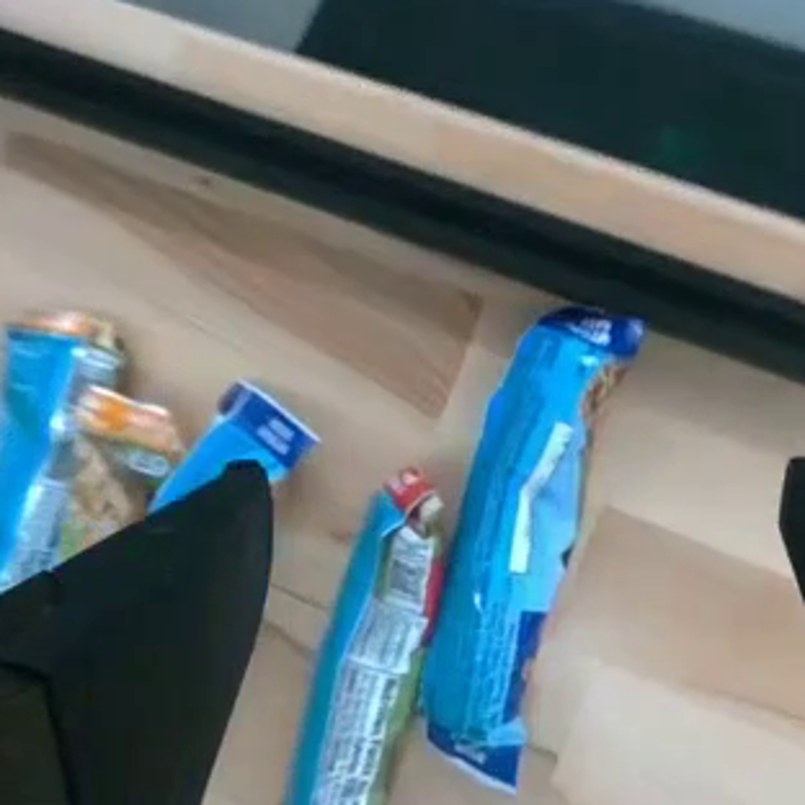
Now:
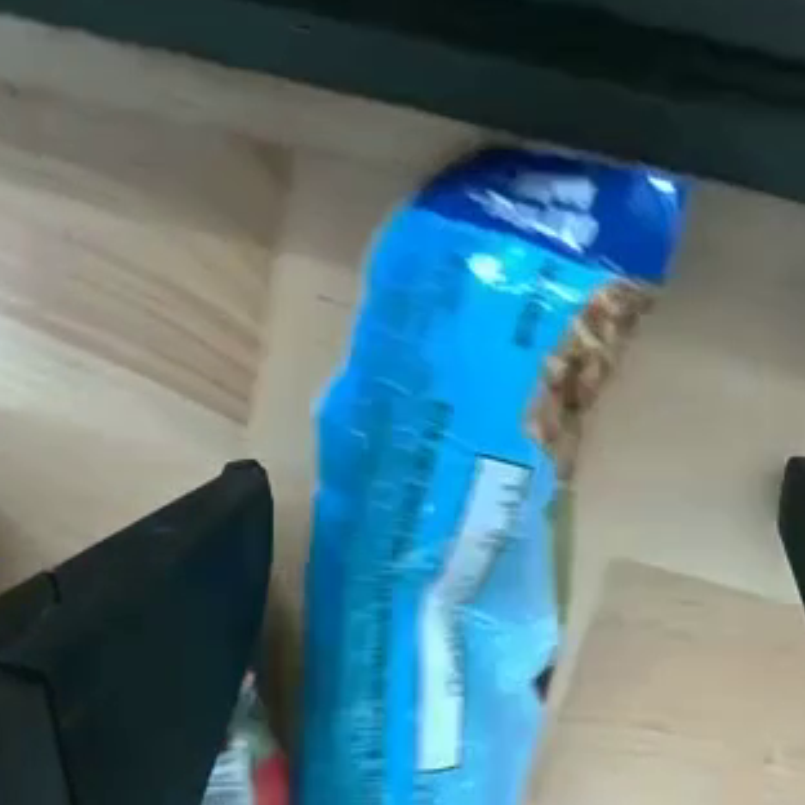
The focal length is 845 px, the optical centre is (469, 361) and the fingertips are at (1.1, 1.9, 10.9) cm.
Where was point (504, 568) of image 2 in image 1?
[556, 483]
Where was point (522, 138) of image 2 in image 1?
[584, 305]
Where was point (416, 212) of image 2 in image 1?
[538, 327]
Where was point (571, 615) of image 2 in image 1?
[582, 525]
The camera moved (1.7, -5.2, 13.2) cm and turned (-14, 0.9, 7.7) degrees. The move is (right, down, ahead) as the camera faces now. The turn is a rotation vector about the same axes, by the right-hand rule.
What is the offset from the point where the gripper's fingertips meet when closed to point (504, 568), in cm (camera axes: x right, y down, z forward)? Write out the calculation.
Match in image 1: (556, 483)
Lens distortion: small
Without the rotation = (556, 483) rotated by (14, -0.9, -7.7) degrees = (544, 264)
Shift in y = 264 − 568 = -304 px
Pixels from centre = 264 − 361 = -97 px
Depth = (focal length × move down − pixels from centre × move ahead) ÷ shift = (845 × (-5.2) − (-97) × 13.2) ÷ (-304) = (-4394 − (-1280.4)) ÷ (-304) = -3113.6 ÷ (-304) = 10.2 cm
Right of the camera = (x − centre x) × depth ÷ focal length = (504 − 469) × 10.2 ÷ 845 = 0.4 cm
Down from the camera = (y − centre y) × depth ÷ focal length = (568 − 361) × 10.2 ÷ 845 = 2.5 cm
From the fingertips = (right, down, depth) − fingertips = (0.4, 2.5, 10.2) − (1.1, 1.9, 10.9) = (-0.7, 0.6, -0.7) cm
Between the fingers? yes
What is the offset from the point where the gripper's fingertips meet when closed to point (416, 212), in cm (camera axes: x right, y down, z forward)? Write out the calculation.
Match in image 1: (538, 327)
Lens distortion: small
Without the rotation = (538, 327) rotated by (14, -0.9, -7.7) degrees = (508, 106)
Shift in y = 106 − 212 = -106 px
Pixels from centre = 106 − 361 = -255 px
Depth = (focal length × move down − pixels from centre × move ahead) ÷ shift = (845 × (-5.2) − (-255) × 13.2) ÷ (-106) = (-4394 − (-3366)) ÷ (-106) = -1028 ÷ (-106) = 9.7 cm
Right of the camera = (x − centre x) × depth ÷ focal length = (416 − 469) × 9.7 ÷ 845 = -0.6 cm
Down from the camera = (y − centre y) × depth ÷ focal length = (212 − 361) × 9.7 ÷ 845 = -1.7 cm
From the fingertips = (right, down, depth) − fingertips = (-0.6, -1.7, 9.7) − (1.1, 1.9, 10.9) = (-1.7, -3.6, -1.2) cm
Between the fingers? no
